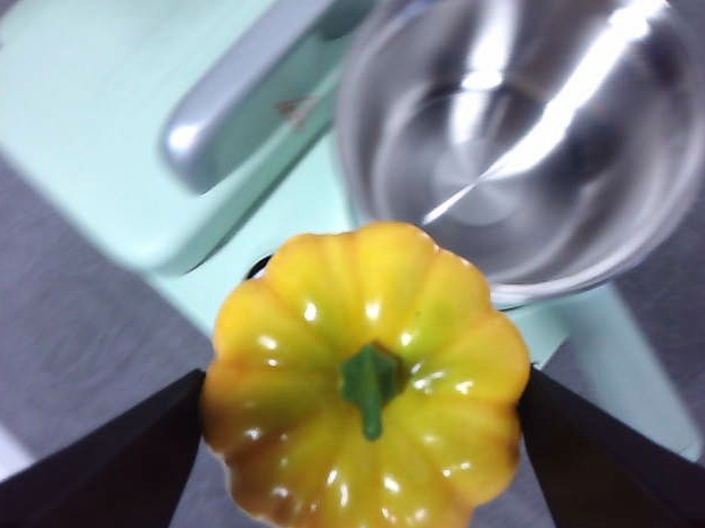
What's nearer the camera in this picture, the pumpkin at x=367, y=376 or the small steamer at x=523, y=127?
the pumpkin

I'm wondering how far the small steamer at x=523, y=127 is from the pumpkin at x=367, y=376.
0.232 metres

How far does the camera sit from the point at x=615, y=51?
0.229 metres

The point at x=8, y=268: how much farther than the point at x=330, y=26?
0.097 metres

